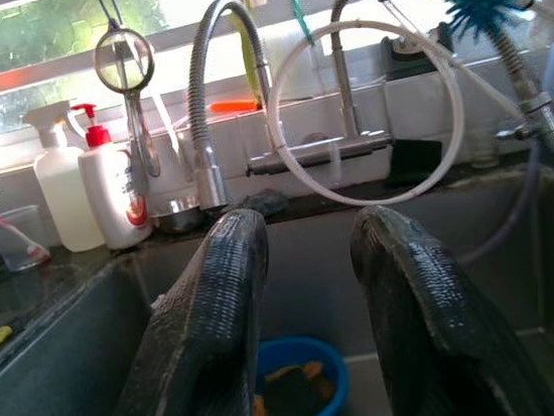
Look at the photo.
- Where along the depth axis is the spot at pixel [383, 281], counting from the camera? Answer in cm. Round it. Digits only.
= 8
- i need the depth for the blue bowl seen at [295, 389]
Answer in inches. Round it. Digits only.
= 20
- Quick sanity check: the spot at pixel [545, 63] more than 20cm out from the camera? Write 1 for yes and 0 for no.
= 1
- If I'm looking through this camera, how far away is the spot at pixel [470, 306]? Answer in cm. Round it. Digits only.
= 6
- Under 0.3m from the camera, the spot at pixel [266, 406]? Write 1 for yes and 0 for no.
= 0
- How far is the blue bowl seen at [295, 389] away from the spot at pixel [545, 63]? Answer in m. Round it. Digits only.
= 0.51
